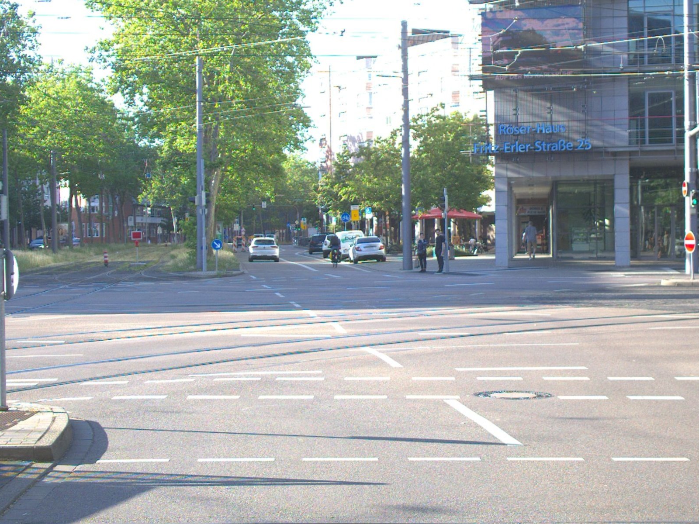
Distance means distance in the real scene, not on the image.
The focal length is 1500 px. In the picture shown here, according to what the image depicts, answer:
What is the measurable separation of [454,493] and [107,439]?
3.44 m

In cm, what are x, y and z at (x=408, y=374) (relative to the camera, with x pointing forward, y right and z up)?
(1678, 66, -125)

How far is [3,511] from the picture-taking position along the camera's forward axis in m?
8.48

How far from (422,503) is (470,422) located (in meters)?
3.77

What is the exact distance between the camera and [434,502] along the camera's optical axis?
8.68 meters

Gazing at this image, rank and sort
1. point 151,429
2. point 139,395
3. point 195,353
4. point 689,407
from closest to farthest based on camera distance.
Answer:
1. point 151,429
2. point 689,407
3. point 139,395
4. point 195,353

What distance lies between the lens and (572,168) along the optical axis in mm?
63720

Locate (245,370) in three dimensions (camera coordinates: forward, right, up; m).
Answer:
(17.42, -1.21, -1.26)

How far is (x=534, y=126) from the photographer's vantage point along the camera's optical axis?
62.8 meters

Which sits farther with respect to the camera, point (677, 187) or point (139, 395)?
point (677, 187)

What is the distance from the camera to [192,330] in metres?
25.0

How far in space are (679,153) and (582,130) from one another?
13.6 ft

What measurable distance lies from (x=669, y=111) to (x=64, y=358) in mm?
46946

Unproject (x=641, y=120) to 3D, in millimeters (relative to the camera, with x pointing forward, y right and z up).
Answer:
(62667, 12227, 5878)

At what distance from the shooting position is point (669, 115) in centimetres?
6092

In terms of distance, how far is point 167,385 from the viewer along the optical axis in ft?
51.4

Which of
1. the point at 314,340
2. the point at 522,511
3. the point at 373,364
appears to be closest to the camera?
the point at 522,511

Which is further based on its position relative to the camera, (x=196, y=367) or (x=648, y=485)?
(x=196, y=367)

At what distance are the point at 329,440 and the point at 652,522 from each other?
12.1 feet

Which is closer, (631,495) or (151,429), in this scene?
(631,495)

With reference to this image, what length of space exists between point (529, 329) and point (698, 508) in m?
15.7

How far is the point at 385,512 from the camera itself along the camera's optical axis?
8.37 metres

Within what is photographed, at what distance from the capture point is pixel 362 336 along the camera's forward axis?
22.9m
